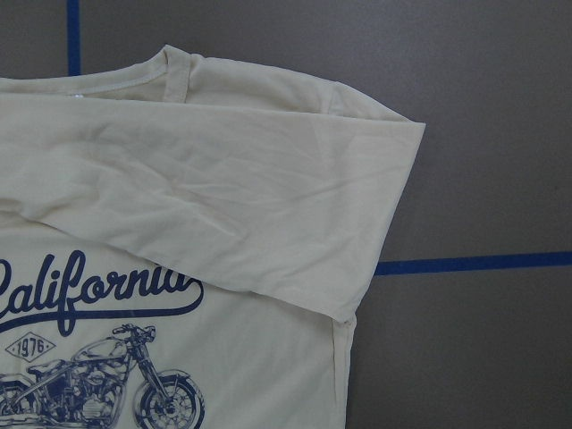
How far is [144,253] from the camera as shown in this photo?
1.007 feet

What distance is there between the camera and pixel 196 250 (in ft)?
1.00

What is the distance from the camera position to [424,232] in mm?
308

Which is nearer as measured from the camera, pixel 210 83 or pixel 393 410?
pixel 393 410

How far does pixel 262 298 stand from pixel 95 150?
0.17m

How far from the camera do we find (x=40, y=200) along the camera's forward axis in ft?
1.04

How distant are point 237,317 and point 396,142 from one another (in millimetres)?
174

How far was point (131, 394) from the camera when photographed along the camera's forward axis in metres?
0.31

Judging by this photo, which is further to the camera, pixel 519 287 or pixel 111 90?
pixel 111 90

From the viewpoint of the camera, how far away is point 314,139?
1.015ft

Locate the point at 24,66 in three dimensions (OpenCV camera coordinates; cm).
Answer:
(-21.2, -11.8, 33.2)

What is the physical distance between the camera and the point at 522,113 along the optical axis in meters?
0.31

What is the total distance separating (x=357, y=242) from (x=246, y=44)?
17.7 cm

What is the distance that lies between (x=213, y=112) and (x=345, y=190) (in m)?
0.12

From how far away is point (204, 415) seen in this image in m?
0.30

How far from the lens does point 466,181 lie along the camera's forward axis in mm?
310

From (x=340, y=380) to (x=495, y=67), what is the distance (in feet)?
0.86

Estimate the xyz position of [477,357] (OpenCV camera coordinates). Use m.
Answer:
(0.139, 0.105, 0.301)

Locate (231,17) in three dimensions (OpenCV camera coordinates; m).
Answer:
(-0.044, -0.155, 0.327)

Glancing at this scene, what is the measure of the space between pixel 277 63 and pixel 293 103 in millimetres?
35
